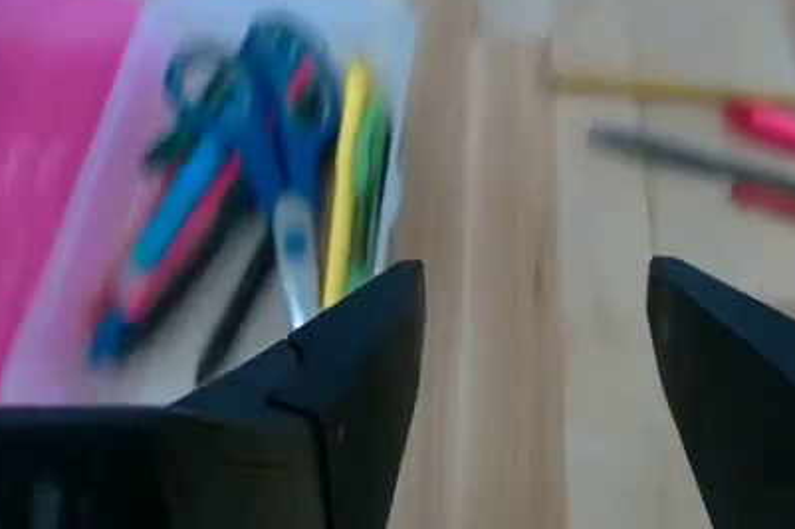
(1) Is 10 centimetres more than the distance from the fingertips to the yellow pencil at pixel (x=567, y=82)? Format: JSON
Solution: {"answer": false}
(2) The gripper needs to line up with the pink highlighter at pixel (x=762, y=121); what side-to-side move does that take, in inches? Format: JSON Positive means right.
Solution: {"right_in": 5.1}
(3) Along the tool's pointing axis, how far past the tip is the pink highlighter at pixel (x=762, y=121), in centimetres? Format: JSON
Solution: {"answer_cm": 21.8}
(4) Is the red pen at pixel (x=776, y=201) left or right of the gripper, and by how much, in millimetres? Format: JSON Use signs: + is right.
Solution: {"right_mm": 133}
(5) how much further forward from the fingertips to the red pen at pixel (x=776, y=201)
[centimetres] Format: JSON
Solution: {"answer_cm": 19.5}
